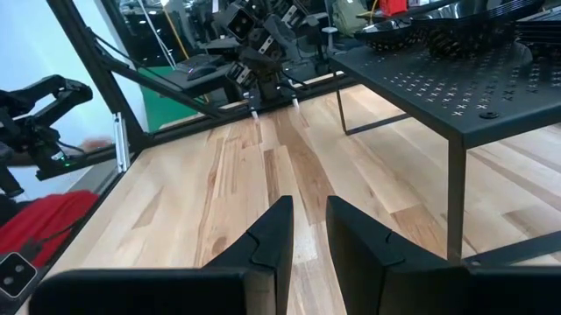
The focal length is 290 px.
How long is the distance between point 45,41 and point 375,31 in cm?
265.5

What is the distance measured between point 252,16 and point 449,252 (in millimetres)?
465

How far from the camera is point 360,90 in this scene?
0.68 meters

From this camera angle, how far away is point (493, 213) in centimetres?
27.2

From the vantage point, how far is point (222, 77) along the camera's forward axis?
1.11 m

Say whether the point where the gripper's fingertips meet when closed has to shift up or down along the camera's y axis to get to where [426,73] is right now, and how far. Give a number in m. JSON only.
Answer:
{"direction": "up", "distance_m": 0.095}

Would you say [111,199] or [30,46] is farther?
[30,46]

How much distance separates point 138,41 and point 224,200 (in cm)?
355.6

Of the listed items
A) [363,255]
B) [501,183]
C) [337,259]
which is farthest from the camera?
[501,183]

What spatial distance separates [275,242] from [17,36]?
8.892 feet

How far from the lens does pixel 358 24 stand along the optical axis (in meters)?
2.82

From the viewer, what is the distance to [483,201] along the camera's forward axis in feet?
0.94

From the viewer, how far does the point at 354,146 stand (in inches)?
17.90

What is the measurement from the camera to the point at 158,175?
1.867 ft

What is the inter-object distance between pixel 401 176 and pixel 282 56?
28.7cm

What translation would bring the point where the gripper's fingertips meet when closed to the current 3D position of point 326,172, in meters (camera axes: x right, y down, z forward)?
(0.048, 0.004, 0.302)

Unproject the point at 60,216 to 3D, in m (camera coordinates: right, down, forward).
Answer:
(-0.379, 0.100, 0.474)

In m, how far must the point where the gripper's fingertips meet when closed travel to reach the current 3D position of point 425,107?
0.14

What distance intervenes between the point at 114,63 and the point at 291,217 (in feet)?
2.43

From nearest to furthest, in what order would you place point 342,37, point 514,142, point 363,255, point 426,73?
point 363,255 → point 426,73 → point 514,142 → point 342,37

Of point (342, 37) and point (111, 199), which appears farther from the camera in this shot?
point (342, 37)

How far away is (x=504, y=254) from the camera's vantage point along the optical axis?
23.4cm

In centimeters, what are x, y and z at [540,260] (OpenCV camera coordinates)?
(20.0, 8.1, 22.1)

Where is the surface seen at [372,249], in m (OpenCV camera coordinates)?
(0.020, 0.021, 0.064)

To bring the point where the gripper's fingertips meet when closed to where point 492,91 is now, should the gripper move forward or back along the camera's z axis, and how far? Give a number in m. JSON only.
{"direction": "forward", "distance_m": 0.084}

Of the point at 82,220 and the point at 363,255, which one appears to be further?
the point at 82,220

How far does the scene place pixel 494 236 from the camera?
0.820 feet
